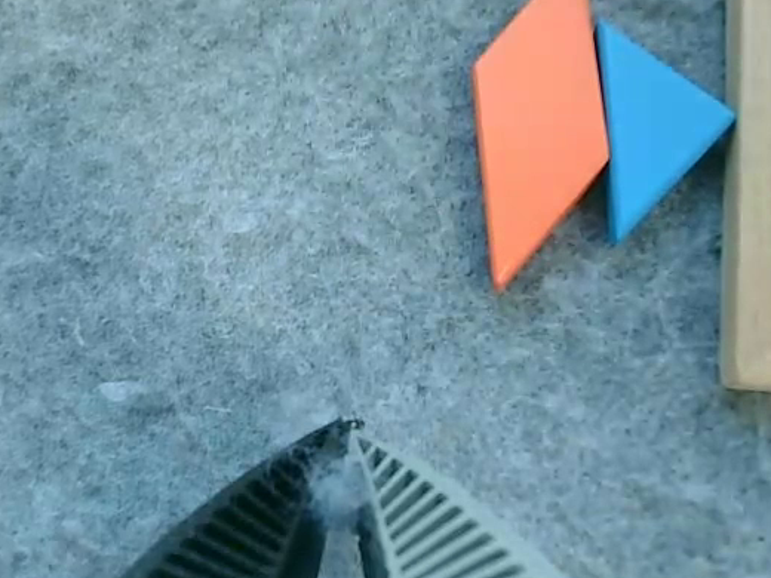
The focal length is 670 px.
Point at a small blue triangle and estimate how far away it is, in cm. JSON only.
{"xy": [664, 123], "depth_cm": 13.1}
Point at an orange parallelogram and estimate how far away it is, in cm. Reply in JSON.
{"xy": [535, 80], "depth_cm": 13.7}
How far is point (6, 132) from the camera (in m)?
0.168
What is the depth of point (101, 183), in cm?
16.1
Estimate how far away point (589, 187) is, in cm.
13.5
